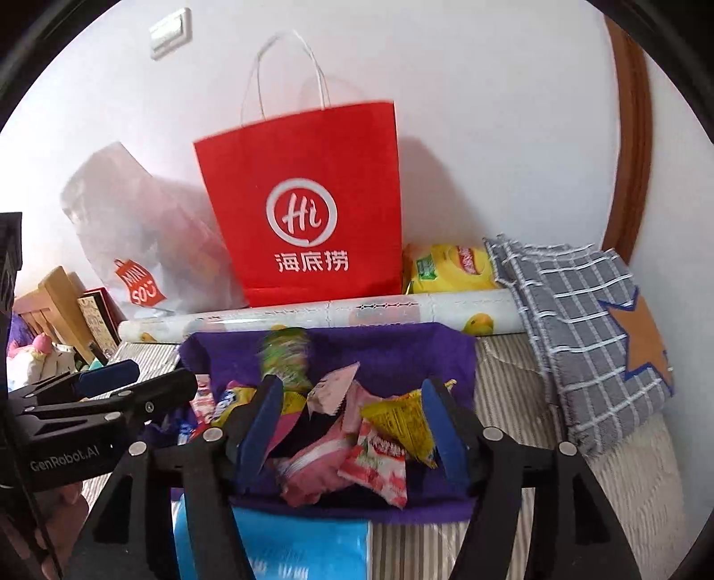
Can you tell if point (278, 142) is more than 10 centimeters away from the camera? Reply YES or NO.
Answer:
YES
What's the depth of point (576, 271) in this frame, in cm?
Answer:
31.3 centimeters
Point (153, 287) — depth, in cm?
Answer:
33.1 centimeters
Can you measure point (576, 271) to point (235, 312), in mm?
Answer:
504 millimeters
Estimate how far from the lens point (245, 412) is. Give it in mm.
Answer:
82 millimeters
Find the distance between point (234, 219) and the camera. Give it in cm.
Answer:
30.5 centimeters
